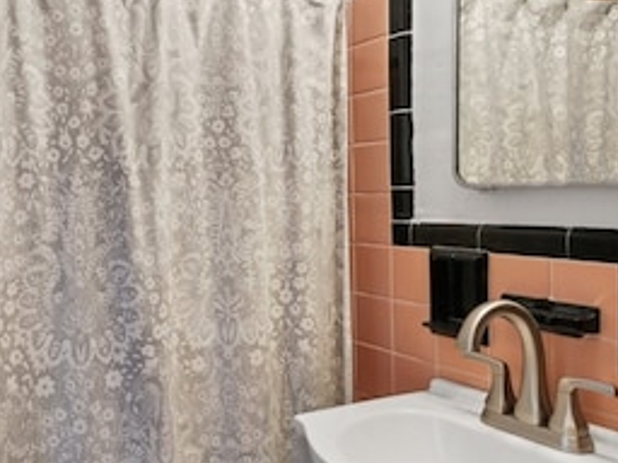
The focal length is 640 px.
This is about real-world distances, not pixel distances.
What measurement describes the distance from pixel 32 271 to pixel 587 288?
952 mm

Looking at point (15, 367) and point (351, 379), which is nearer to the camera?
point (15, 367)

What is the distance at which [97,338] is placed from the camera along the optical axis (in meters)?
1.21

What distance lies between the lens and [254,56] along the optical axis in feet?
4.67

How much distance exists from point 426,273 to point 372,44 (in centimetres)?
54

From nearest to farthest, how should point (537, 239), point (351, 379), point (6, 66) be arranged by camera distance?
point (6, 66)
point (537, 239)
point (351, 379)

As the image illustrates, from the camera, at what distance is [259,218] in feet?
4.66

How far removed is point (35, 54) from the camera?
111 centimetres

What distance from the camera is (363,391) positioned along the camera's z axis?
1.64m

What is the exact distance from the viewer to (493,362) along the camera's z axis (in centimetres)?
125

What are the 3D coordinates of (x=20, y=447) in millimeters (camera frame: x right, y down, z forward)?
(-539, 406, 1123)

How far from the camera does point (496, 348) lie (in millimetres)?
1363

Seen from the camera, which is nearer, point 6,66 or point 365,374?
point 6,66

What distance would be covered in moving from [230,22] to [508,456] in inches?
38.3

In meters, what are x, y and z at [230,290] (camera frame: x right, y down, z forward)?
(-0.18, 0.13, 1.40)

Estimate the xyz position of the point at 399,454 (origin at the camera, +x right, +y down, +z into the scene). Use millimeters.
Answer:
(143, 407, 1286)

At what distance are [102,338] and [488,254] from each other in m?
0.76

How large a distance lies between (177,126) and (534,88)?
2.17ft

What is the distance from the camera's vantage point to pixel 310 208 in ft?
4.96

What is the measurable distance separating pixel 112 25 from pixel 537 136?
804 millimetres

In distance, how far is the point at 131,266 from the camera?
124 centimetres

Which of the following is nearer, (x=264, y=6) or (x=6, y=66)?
(x=6, y=66)

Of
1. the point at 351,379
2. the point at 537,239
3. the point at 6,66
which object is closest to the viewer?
the point at 6,66
